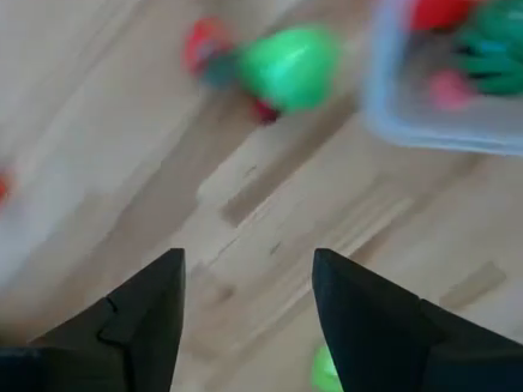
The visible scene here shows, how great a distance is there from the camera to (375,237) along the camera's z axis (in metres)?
0.363

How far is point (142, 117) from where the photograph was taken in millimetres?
293

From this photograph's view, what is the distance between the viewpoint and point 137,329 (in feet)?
0.199

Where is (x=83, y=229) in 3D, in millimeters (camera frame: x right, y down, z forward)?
(-153, 29, 319)

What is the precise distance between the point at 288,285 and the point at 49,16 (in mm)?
295

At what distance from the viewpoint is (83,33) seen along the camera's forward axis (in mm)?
265

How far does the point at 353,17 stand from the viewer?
28.6 cm

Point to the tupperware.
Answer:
(494, 123)

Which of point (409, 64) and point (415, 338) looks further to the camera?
point (409, 64)

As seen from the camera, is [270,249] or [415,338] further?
[270,249]

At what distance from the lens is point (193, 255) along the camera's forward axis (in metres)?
0.345

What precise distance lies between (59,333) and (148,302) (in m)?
0.016

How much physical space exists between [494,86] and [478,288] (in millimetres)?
206

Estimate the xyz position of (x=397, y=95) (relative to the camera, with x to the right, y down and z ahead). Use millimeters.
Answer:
(102, -76, 305)

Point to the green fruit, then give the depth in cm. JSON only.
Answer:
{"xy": [288, 69], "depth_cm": 26.5}

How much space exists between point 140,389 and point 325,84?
25.4 cm

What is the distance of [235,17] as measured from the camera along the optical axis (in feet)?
0.912

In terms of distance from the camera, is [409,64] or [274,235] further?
[274,235]

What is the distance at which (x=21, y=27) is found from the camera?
0.841 ft
